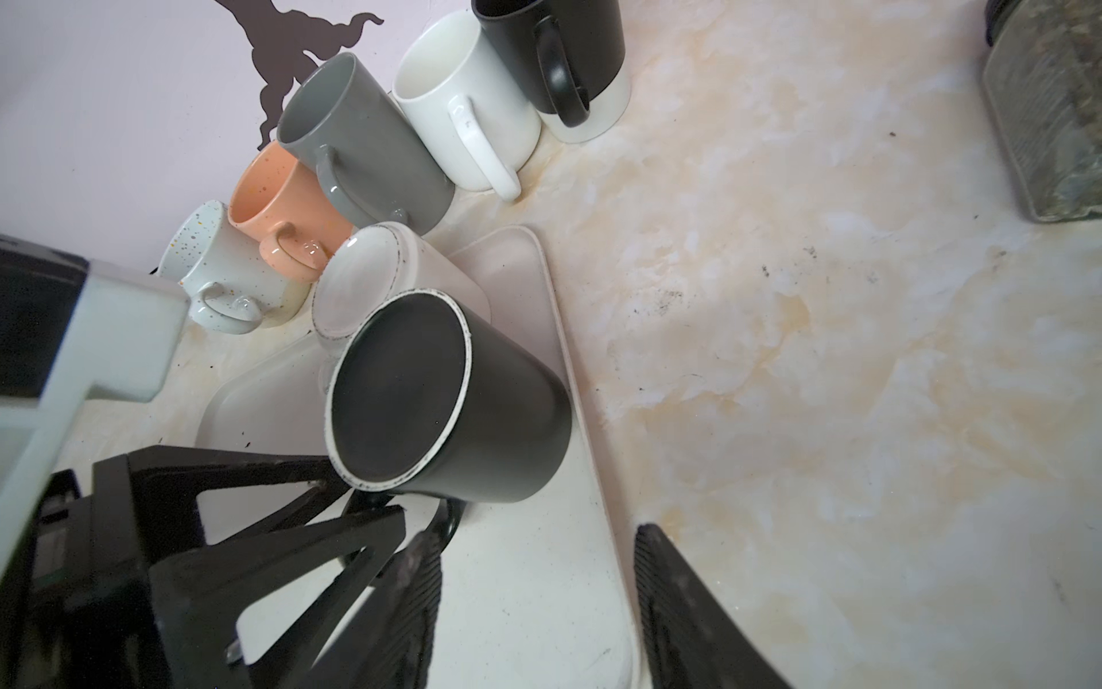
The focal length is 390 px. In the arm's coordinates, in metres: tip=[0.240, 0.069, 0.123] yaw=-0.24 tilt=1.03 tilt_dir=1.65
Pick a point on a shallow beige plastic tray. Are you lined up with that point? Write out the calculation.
Shallow beige plastic tray: pixel (537, 620)
Where the gripper would land, going straight down: (642, 543)
Error right in the image ≈ -0.056 m
Error up in the image ≈ -0.031 m
Image right, in the arm's axes = (cos(yaw), sin(yaw)) = (cos(-0.24), sin(-0.24)) = (0.971, -0.238)
Image up, in the arm's axes = (-sin(yaw), cos(yaw)) = (0.238, 0.971)
Move = error right × image right + error up × image up = -0.056 × (0.971, -0.238) + (-0.031) × (0.238, 0.971) = (-0.062, -0.017) m
Goal = tip + move = (0.240, 0.069) + (-0.062, -0.017) = (0.178, 0.052) m
Length of the move = √((-0.062)² + (-0.017)²) = 0.064 m
Lined up (within 0.02 m)? 0.064 ≥ 0.02, so no
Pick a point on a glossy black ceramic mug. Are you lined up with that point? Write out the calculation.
Glossy black ceramic mug: pixel (449, 417)
Where the gripper would land, going straight down: (642, 543)
Error right in the image ≈ -0.039 m
Error up in the image ≈ 0.039 m
Image right, in the arm's axes = (cos(yaw), sin(yaw)) = (cos(-0.24), sin(-0.24)) = (0.971, -0.238)
Image up, in the arm's axes = (-sin(yaw), cos(yaw)) = (0.238, 0.971)
Move = error right × image right + error up × image up = -0.039 × (0.971, -0.238) + 0.039 × (0.238, 0.971) = (-0.029, 0.047) m
Goal = tip + move = (0.240, 0.069) + (-0.029, 0.047) = (0.211, 0.116) m
Length of the move = √((-0.029)² + 0.047²) = 0.055 m
Lined up (within 0.02 m)? 0.055 ≥ 0.02, so no
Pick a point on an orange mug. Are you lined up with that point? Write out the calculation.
Orange mug: pixel (280, 209)
Where the gripper would land, going straight down: (642, 543)
Error right in the image ≈ -0.225 m
Error up in the image ≈ 0.217 m
Image right, in the arm's axes = (cos(yaw), sin(yaw)) = (cos(-0.24), sin(-0.24)) = (0.971, -0.238)
Image up, in the arm's axes = (-sin(yaw), cos(yaw)) = (0.238, 0.971)
Move = error right × image right + error up × image up = -0.225 × (0.971, -0.238) + 0.217 × (0.238, 0.971) = (-0.167, 0.264) m
Goal = tip + move = (0.240, 0.069) + (-0.167, 0.264) = (0.073, 0.333) m
Length of the move = √((-0.167)² + 0.264²) = 0.312 m
Lined up (within 0.02 m)? 0.312 ≥ 0.02, so no
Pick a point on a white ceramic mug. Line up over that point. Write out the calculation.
White ceramic mug: pixel (472, 116)
Where the gripper would land, going straight down: (642, 543)
Error right in the image ≈ -0.059 m
Error up in the image ≈ 0.233 m
Image right, in the arm's axes = (cos(yaw), sin(yaw)) = (cos(-0.24), sin(-0.24)) = (0.971, -0.238)
Image up, in the arm's axes = (-sin(yaw), cos(yaw)) = (0.238, 0.971)
Move = error right × image right + error up × image up = -0.059 × (0.971, -0.238) + 0.233 × (0.238, 0.971) = (-0.002, 0.240) m
Goal = tip + move = (0.240, 0.069) + (-0.002, 0.240) = (0.238, 0.309) m
Length of the move = √((-0.002)² + 0.240²) = 0.240 m
Lined up to begin with (within 0.02 m)? 0.240 ≥ 0.02, so no
